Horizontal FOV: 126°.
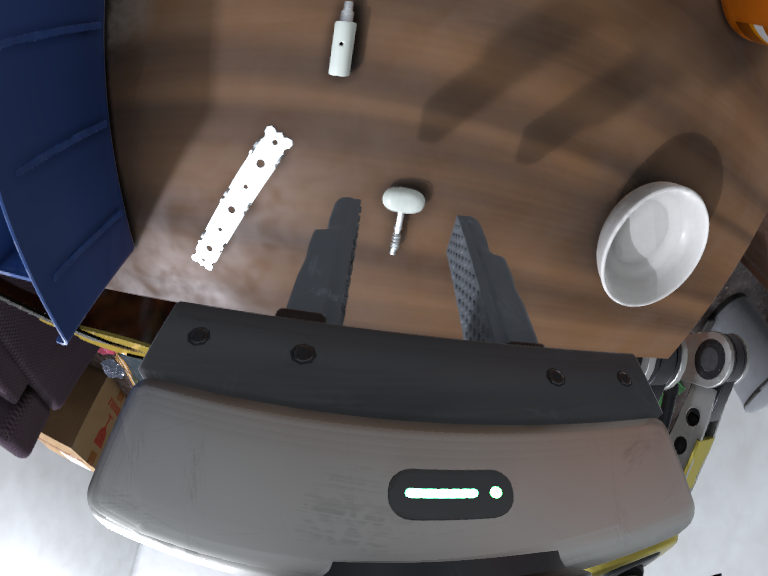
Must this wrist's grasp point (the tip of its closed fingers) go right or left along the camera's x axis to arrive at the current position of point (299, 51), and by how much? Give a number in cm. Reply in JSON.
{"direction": "left", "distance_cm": 4.8}

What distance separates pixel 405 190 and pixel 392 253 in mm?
40

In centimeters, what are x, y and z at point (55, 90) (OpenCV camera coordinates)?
(-15.5, -9.3, 9.2)

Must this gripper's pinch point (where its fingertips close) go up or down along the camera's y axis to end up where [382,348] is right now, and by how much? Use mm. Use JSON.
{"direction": "down", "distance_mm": 38}

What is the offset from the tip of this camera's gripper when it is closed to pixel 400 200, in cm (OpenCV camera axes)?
(-0.1, -1.7, 2.2)

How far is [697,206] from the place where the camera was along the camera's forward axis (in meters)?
0.140

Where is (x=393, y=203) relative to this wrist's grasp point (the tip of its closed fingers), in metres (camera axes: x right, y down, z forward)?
(-0.005, -0.016, 0.024)

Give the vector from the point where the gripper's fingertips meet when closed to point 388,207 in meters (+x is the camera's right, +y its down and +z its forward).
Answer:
(-0.007, -0.014, 0.026)

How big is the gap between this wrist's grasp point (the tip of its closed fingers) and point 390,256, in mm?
54

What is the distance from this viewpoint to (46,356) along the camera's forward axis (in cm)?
65.9

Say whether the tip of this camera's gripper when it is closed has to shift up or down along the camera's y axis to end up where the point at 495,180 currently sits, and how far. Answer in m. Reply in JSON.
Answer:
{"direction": "up", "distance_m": 0.029}

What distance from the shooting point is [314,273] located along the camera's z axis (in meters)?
0.098

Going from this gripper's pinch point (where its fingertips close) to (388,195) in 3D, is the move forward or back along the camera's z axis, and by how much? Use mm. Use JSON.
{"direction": "forward", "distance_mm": 22}

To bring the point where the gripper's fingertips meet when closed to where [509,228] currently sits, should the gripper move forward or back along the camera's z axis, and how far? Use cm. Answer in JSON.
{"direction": "forward", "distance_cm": 3.8}

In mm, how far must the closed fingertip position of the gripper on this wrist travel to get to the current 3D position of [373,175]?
40

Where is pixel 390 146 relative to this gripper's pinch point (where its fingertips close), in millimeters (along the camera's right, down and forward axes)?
(-6, -42, 12)

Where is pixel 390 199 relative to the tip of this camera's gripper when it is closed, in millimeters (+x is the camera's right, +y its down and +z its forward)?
(-6, -18, 23)

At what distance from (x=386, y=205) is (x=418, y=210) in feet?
0.055

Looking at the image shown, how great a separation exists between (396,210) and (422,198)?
0.59 inches

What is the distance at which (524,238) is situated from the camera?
0.192m
